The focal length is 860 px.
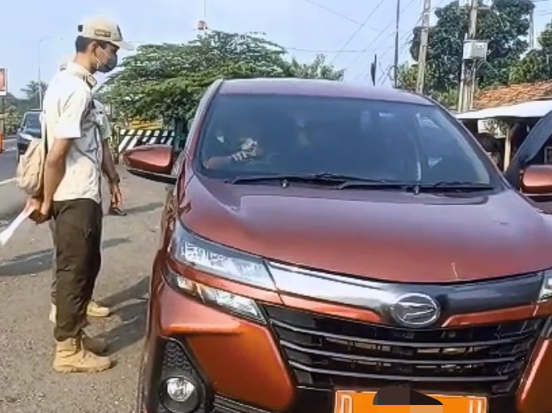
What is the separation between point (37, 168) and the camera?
443 cm

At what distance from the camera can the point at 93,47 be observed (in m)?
4.42

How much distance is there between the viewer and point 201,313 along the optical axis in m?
2.67

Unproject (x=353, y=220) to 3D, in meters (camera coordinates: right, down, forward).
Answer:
(0.26, 0.05, 2.93)

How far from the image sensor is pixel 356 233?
279cm

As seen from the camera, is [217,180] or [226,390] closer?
[226,390]

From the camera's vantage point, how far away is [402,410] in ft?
8.59

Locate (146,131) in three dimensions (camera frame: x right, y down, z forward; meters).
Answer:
(-3.59, -2.10, 23.62)

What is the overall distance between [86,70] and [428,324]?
2.55 metres

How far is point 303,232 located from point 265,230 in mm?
123

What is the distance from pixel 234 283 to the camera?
2.64 m

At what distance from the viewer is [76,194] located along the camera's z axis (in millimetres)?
4281

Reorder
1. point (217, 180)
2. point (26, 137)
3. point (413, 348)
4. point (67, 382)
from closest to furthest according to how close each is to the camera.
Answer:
1. point (413, 348)
2. point (217, 180)
3. point (67, 382)
4. point (26, 137)

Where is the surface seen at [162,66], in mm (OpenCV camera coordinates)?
(-2873, -3547, 21606)

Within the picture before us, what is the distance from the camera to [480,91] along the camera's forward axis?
34.9 metres

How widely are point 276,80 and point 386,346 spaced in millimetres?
2382

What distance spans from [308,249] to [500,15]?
128ft

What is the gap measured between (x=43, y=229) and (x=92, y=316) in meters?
3.94

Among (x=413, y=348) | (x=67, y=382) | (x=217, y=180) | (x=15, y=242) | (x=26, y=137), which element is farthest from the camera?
(x=26, y=137)

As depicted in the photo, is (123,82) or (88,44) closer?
(88,44)

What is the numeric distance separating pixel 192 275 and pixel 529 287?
1054mm

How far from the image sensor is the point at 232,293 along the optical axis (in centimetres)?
263

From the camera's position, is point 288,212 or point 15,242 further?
point 15,242
